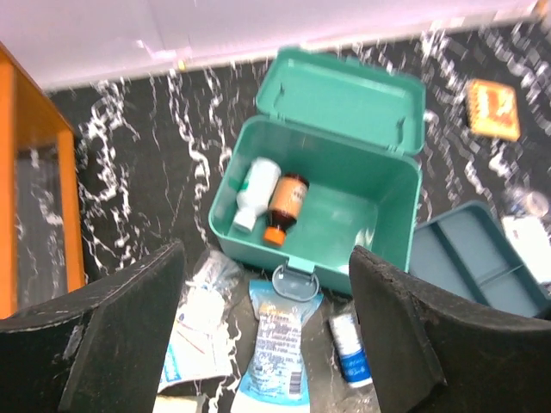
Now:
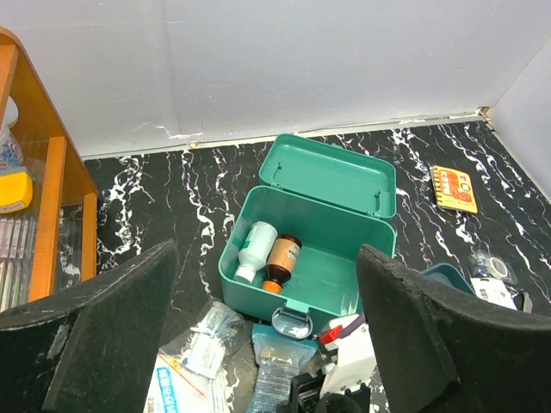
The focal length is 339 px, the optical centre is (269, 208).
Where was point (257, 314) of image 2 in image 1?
[259, 264]
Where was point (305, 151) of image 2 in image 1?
[312, 69]
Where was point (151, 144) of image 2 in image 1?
[132, 65]
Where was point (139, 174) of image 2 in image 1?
[119, 104]
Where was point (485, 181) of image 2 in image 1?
[533, 98]
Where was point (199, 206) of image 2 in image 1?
[191, 140]
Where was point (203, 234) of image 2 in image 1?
[197, 173]
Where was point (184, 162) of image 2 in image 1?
[171, 86]
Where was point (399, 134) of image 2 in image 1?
[430, 40]
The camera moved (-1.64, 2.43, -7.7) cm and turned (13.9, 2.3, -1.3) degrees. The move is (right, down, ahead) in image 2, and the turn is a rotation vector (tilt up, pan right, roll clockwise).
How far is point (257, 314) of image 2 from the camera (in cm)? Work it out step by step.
In image 1: (259, 264)
Lens distortion: small
Corrected for the turn = (259, 264) rotated by (-13.9, -2.3, 1.3) degrees = (242, 354)
Shift in y = 354 - 314 = 40 px
Pixels from centre = 354 - 208 = 146 px
Depth = (focal length * move down - pixels from centre * move ahead) / shift = (339 * 2.43 - 146 * (-7.7)) / 40 = (823.77 - (-1124.2)) / 40 = 1947.97 / 40 = 48.7 cm
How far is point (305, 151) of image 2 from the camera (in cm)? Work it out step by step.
In image 1: (312, 69)
Lens distortion: small
Corrected for the turn = (312, 69) rotated by (-13.9, -2.3, 1.3) degrees = (298, 159)
Shift in y = 159 - 151 = 8 px, too small to triangulate
Depth ~ 60.3 cm
